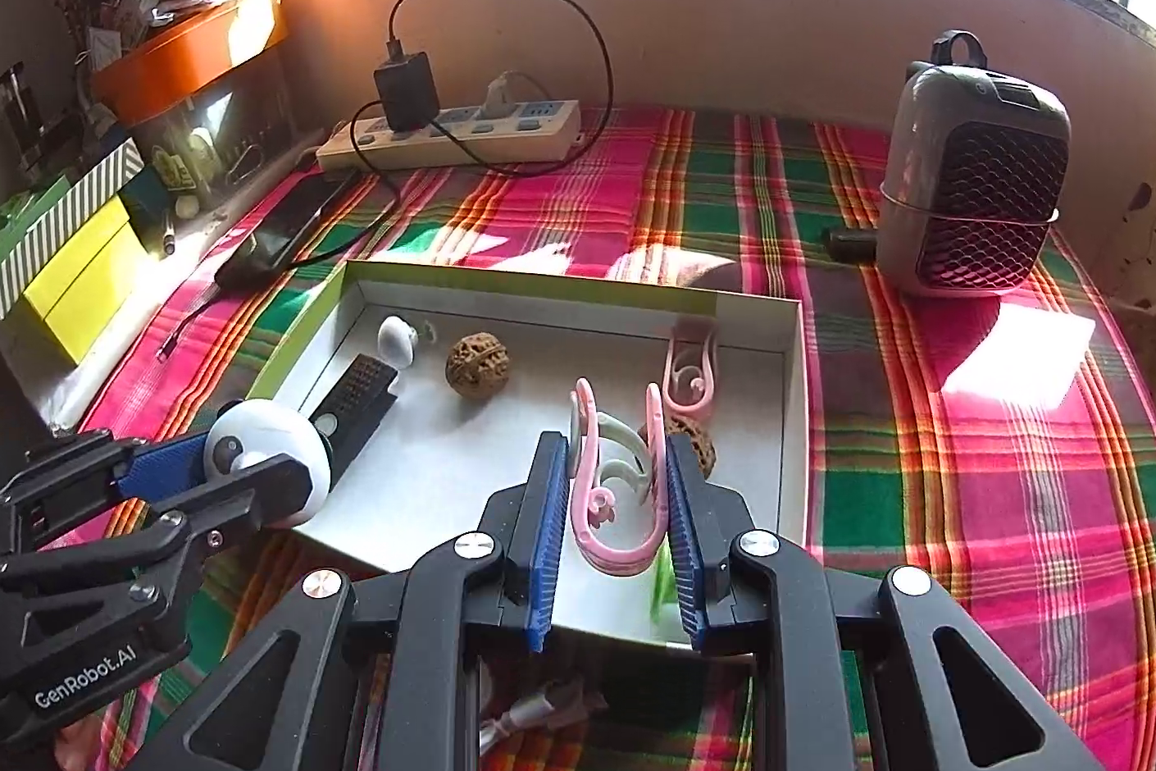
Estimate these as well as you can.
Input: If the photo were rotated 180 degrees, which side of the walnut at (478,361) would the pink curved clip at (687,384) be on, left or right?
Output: left
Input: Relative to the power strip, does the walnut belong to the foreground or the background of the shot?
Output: the foreground
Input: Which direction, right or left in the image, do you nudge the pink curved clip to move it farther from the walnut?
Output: right
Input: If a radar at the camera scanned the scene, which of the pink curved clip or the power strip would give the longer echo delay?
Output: the power strip
